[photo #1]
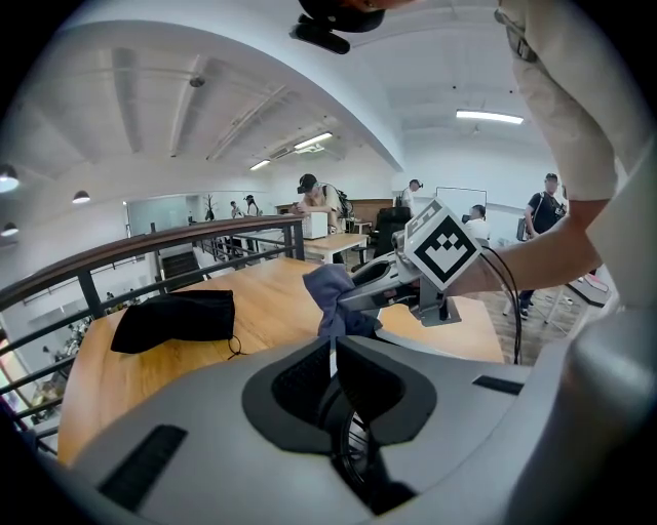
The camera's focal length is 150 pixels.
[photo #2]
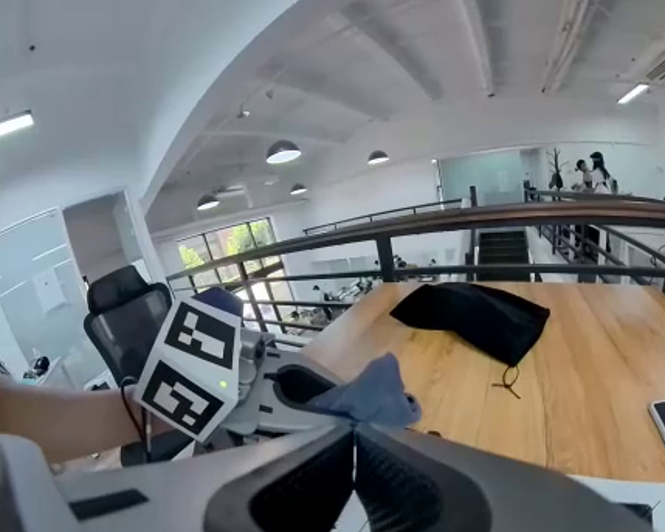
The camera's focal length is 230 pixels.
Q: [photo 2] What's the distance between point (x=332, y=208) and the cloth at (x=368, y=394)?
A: About 7.26 meters, straight-line.
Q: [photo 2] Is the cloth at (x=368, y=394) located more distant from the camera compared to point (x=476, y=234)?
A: no
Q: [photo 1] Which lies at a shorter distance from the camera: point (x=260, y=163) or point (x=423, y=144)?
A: It looks like point (x=423, y=144) is nearer.
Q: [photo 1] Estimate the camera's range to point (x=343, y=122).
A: About 1.45 meters from the camera.
